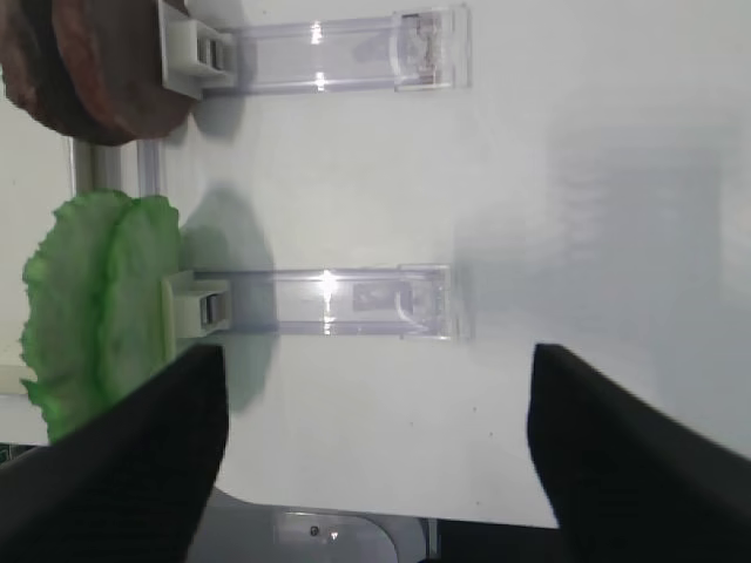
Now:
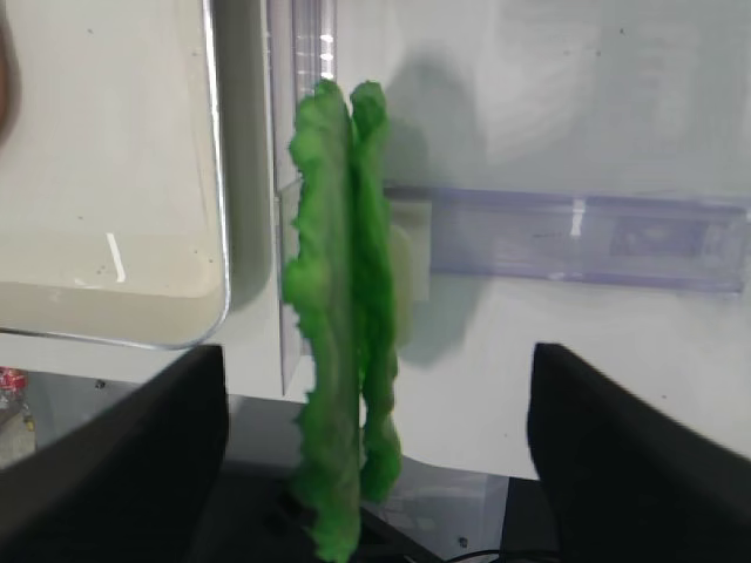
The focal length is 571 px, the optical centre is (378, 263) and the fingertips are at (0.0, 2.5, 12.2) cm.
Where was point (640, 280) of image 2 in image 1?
[375, 329]
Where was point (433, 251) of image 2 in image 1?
[235, 316]
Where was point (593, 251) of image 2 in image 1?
[341, 309]
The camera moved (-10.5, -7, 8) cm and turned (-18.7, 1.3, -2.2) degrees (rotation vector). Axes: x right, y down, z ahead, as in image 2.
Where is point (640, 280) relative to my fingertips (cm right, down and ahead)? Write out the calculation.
In image 1: (375, 329)
Lens distortion: small
With the camera's turn undone = (375, 329) rotated by (18.7, -1.3, 2.2) degrees = (363, 140)
Parallax in x = 363 - 640 = -277 px
Pixels from centre = 363 - 378 = -15 px
Depth = (focal length * move right - pixels from centre * move ahead) / parallax = (571 * (-10.5) - (-15) * 8) / (-277) = (-5995.5 - (-120)) / (-277) = -5875.5 / (-277) = 21.2 cm
Right of the camera = (x - centre x) * depth / focal length = (640 - 378) * 21.2 / 571 = 9.7 cm
Down from the camera = (y - centre y) * depth / focal length = (280 - 263) * 21.2 / 571 = 0.6 cm
From the fingertips = (right, down, depth) - fingertips = (9.7, 0.6, 21.2) - (0.0, 2.5, 12.2) = (9.7, -1.9, 9.0) cm
Between the fingers? no
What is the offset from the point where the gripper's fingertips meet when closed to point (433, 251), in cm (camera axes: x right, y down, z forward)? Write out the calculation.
In image 1: (235, 316)
Lens distortion: small
With the camera's turn undone = (235, 316) rotated by (18.7, -1.3, 2.2) degrees = (219, 121)
Parallax in x = 219 - 433 = -214 px
Pixels from centre = 219 - 378 = -159 px
Depth = (focal length * move right - pixels from centre * move ahead) / parallax = (571 * (-10.5) - (-159) * 8) / (-214) = (-5995.5 - (-1272)) / (-214) = -4723.5 / (-214) = 22.1 cm
Right of the camera = (x - centre x) * depth / focal length = (433 - 378) * 22.1 / 571 = 2.1 cm
Down from the camera = (y - centre y) * depth / focal length = (251 - 263) * 22.1 / 571 = -0.5 cm
From the fingertips = (right, down, depth) - fingertips = (2.1, -0.5, 22.1) - (0.0, 2.5, 12.2) = (2.1, -3.0, 9.9) cm
Between the fingers? no
